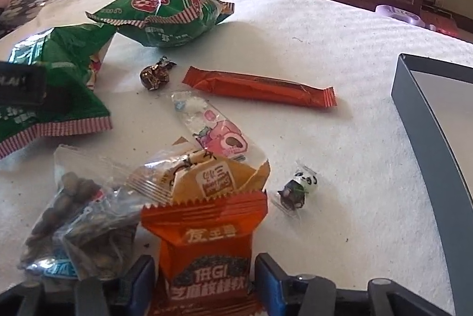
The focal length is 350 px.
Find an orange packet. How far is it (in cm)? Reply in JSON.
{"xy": [220, 83], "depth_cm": 26.5}
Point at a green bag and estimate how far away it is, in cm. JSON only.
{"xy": [155, 16], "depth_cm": 29.1}
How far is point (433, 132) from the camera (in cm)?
18.3
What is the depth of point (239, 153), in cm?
22.4
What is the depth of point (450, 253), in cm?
15.4
